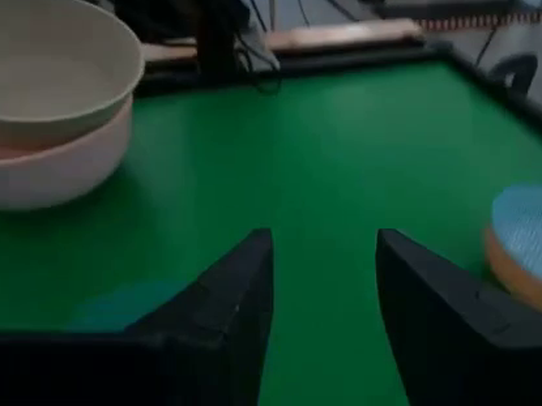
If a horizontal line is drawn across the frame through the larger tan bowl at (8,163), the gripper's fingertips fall below it.
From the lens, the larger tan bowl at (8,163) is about 300 mm away.
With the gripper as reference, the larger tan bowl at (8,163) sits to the left.
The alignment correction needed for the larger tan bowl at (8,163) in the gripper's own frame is 207 mm left and 44 mm down.
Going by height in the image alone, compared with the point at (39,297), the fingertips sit higher.
